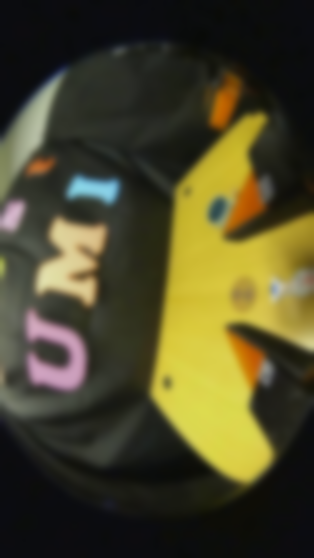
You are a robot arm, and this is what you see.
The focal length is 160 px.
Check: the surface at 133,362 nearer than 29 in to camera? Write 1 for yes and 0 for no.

1

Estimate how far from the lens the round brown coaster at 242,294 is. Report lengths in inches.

12.1

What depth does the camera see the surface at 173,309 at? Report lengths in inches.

23.9

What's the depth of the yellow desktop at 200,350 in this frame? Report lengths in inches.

15.7

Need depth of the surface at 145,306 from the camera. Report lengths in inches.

25.9

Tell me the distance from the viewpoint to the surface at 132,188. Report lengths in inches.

26.8

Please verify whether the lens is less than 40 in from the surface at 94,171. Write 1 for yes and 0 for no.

1

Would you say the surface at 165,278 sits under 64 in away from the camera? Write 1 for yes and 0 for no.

1

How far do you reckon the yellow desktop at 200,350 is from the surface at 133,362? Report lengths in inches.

13.5

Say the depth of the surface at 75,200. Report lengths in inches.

22.0

